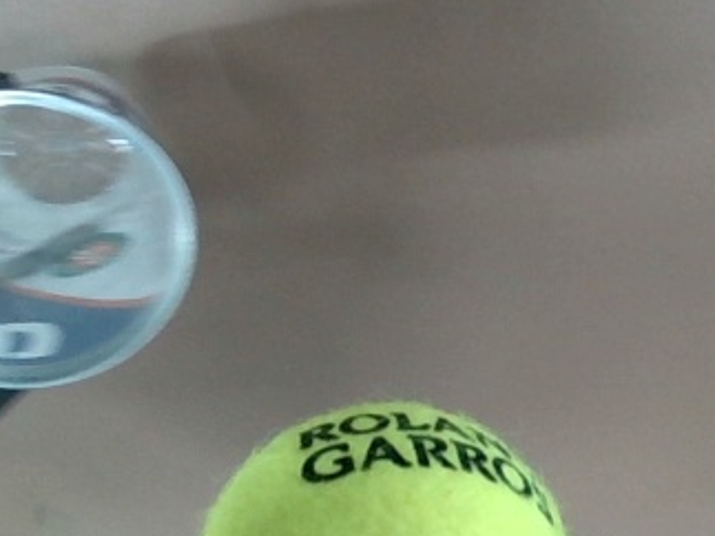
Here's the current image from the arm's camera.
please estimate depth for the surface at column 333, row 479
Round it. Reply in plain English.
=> Depth: 0.13 metres.
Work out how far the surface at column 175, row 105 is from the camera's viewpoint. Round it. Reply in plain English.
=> I'd estimate 0.43 metres.
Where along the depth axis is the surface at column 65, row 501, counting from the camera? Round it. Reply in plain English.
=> Close to 0.55 metres.
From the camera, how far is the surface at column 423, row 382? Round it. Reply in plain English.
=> The surface at column 423, row 382 sits about 0.46 metres away.
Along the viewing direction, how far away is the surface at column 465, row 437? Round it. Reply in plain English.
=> Somewhere near 0.14 metres.
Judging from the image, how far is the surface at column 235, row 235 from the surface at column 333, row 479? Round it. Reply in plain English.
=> Roughly 0.33 metres in a straight line.
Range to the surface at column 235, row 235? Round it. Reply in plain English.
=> About 0.46 metres from the camera.
